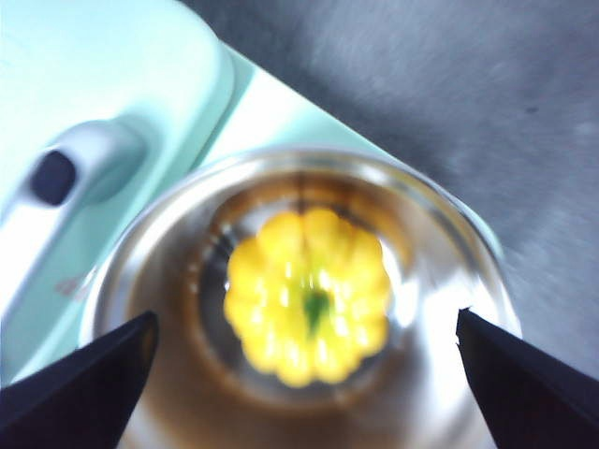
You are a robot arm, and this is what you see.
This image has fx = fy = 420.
What advance is still needed to bring the fingertips level with the yellow pumpkin seen at x=307, y=296? Answer in a sentence.
The approach-axis offset between the TCP and the yellow pumpkin seen at x=307, y=296 is 56 mm.

Left or right of the gripper: the small steamer seen at x=139, y=270? Answer in a sentence.
With the gripper as reference, the small steamer seen at x=139, y=270 sits to the left.

How much farther forward along the gripper's pointing direction is the small steamer seen at x=139, y=270 than the fingertips? Answer in a sentence.
The approach depth from the fingertips to the small steamer seen at x=139, y=270 is about 36 mm.

